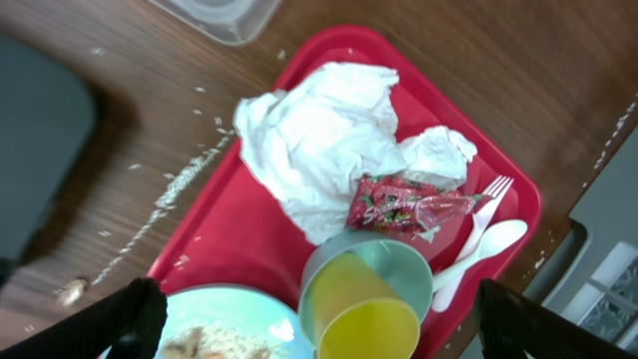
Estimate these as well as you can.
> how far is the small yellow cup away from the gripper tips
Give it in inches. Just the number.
7.1
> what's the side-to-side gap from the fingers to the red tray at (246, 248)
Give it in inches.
left: 2.5
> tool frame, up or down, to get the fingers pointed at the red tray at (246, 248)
down
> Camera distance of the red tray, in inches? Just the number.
11.1
